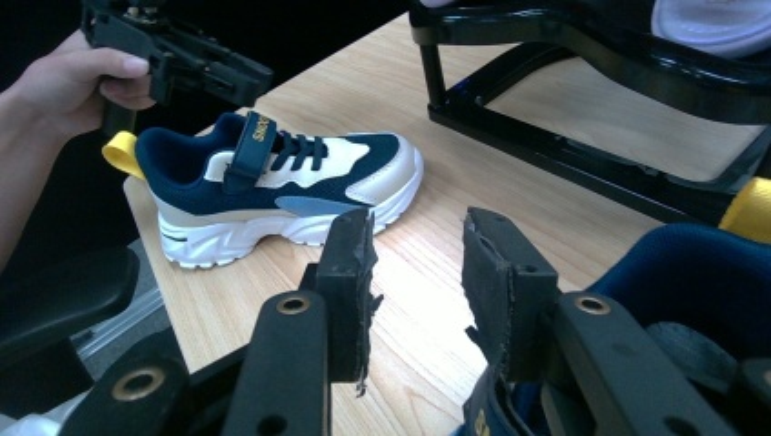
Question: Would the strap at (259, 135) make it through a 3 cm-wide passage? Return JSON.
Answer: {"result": true}

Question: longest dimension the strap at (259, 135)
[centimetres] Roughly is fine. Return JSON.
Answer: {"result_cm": 6}

